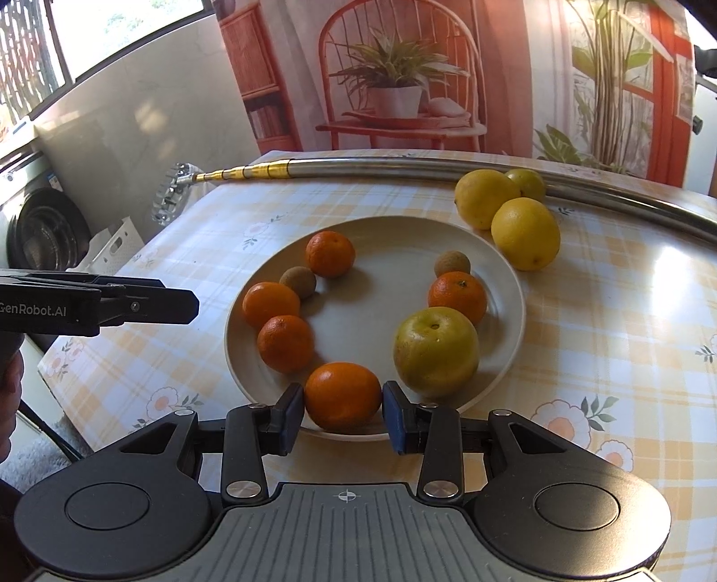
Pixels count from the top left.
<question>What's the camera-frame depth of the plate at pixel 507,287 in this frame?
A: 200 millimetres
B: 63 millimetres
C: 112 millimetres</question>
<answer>A</answer>
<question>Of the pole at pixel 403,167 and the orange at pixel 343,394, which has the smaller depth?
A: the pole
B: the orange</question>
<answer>B</answer>
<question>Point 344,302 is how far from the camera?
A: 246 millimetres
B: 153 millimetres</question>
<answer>A</answer>
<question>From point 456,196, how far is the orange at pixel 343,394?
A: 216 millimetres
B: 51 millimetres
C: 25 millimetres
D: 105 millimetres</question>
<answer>A</answer>
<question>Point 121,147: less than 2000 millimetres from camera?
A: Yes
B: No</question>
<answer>A</answer>
